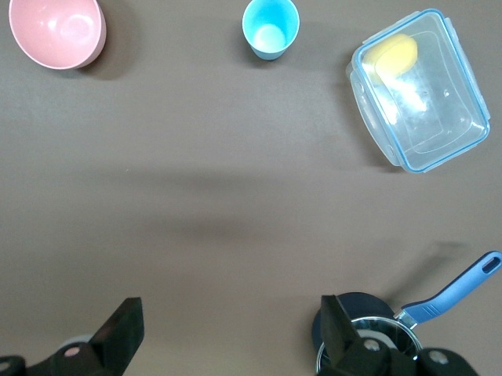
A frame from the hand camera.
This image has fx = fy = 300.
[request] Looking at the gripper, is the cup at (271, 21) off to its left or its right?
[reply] Right.
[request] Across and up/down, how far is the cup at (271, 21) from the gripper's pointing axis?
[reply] 4.2 centimeters to the right, 28.4 centimeters up.
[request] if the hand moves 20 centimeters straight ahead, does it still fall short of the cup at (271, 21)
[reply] Yes.
